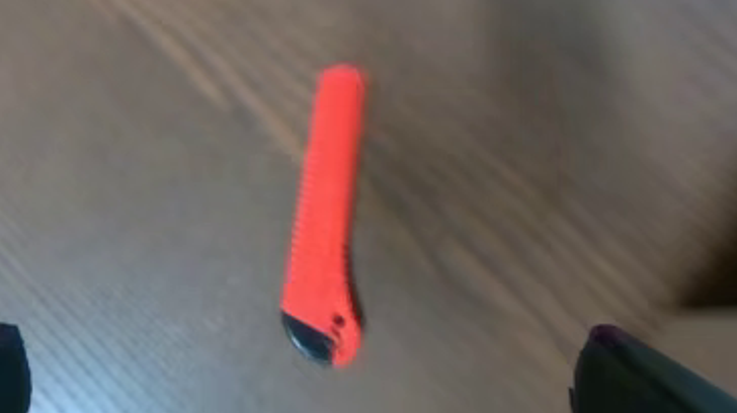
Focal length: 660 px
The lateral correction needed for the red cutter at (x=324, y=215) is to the right.
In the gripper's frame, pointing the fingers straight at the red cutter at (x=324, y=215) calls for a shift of 0.5 in right and 4.0 in down.
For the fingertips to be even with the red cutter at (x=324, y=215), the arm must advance 7.6 in.
